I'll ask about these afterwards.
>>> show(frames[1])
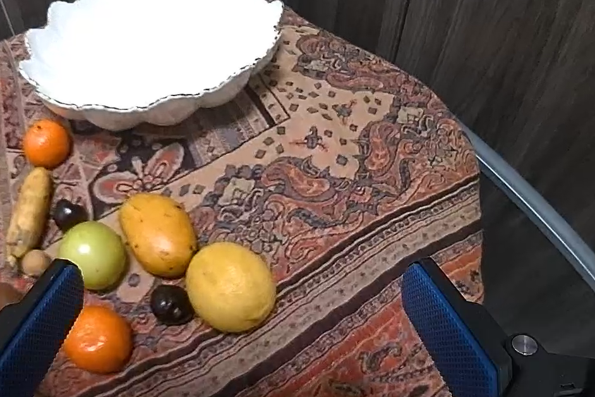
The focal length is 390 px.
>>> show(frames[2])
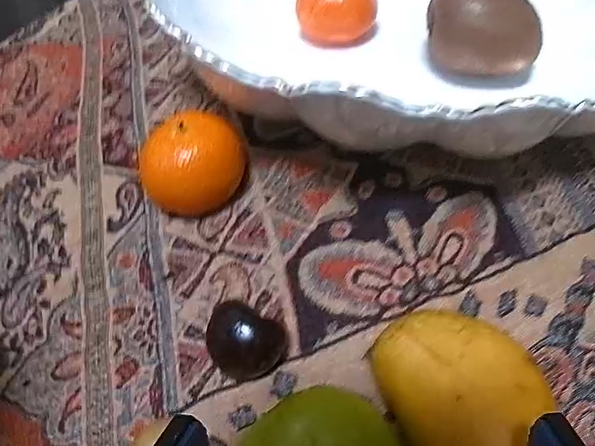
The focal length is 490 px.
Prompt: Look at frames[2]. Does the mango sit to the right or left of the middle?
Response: right

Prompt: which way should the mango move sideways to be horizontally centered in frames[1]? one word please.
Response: right

